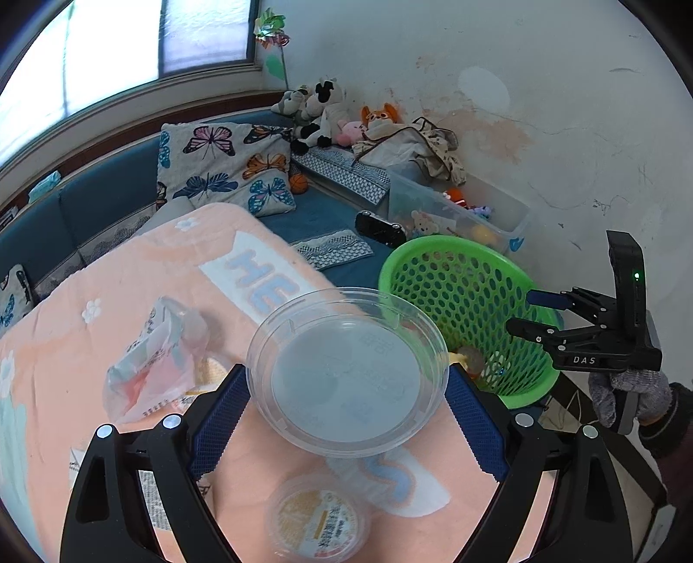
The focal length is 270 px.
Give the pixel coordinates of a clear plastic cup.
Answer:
[349, 373]

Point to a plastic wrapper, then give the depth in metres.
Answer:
[152, 360], 0.175 metres

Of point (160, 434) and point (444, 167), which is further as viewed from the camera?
point (444, 167)

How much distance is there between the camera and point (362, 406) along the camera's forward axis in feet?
0.393

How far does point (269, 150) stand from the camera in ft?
3.234

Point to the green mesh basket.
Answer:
(459, 277)

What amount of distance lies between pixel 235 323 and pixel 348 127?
3.390 ft

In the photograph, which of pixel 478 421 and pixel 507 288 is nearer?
pixel 478 421

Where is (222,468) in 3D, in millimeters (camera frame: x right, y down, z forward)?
(-99, 139, 164)

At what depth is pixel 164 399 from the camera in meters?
0.157

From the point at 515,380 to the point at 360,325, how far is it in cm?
31.8

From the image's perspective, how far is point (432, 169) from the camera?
0.855 meters

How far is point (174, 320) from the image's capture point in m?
0.181

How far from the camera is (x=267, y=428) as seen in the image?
196 mm

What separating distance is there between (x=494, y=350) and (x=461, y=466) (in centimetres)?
28.6

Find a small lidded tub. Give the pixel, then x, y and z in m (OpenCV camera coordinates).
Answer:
[318, 520], at (-0.017, 0.147, 0.127)

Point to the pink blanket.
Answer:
[108, 282]

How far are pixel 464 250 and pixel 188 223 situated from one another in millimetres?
454

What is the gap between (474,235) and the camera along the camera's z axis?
0.647 m

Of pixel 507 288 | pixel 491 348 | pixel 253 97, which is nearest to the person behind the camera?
pixel 507 288

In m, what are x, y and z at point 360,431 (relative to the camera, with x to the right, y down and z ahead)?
(0.007, 0.063, 0.113)

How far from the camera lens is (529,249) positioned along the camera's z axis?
2.538ft
